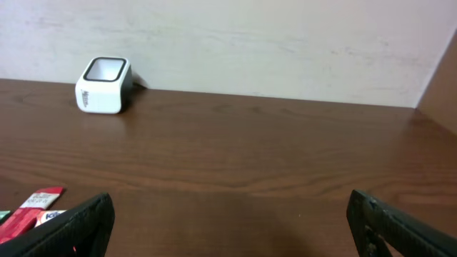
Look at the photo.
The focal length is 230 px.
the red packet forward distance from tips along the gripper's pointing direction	10.8 centimetres
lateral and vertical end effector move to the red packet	left by 22.3 centimetres, then down by 12.5 centimetres
